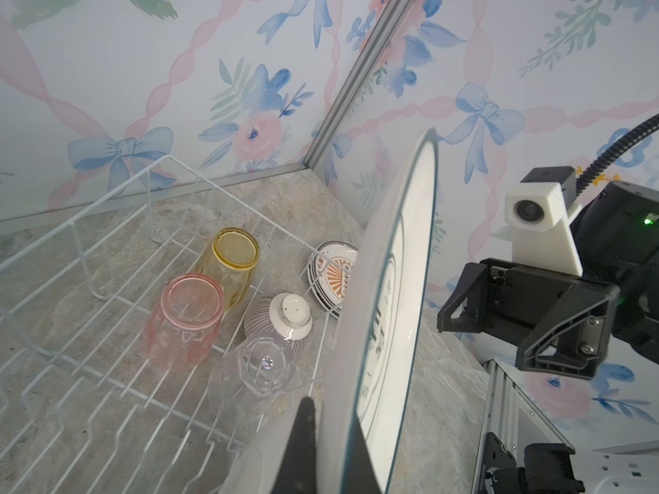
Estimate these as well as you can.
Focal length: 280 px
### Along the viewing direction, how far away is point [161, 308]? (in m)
About 0.270 m.

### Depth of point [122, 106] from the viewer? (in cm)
About 36.5 cm.

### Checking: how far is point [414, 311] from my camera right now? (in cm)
About 17.9 cm.

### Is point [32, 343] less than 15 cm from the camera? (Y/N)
N.

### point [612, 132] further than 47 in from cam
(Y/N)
N.

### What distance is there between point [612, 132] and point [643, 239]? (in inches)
About 15.3 in.

